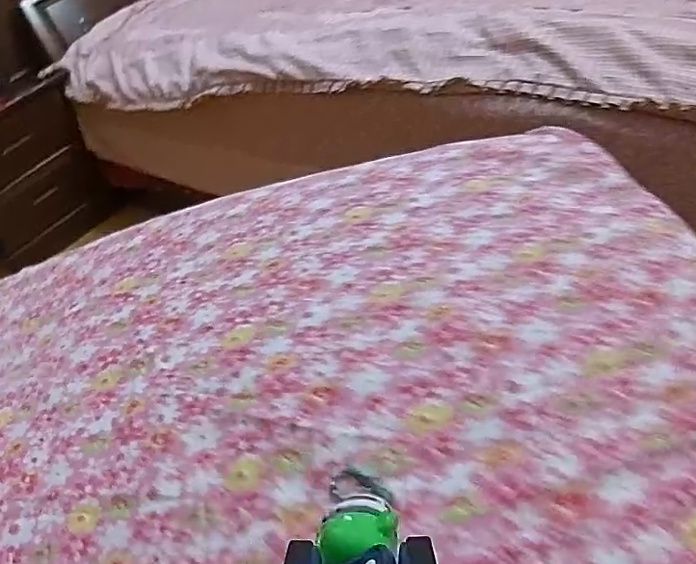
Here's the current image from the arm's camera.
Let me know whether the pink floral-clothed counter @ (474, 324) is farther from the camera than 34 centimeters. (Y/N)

N.

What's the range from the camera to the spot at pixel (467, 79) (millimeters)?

Approx. 773 millimeters.

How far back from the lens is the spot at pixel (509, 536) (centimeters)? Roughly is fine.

Approx. 14 centimeters.

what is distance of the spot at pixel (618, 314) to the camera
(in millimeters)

Approx. 197 millimeters.

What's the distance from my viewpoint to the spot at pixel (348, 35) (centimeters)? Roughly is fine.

Approx. 98 centimeters.

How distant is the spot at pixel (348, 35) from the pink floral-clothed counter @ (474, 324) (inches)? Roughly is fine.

Approx. 35 inches.

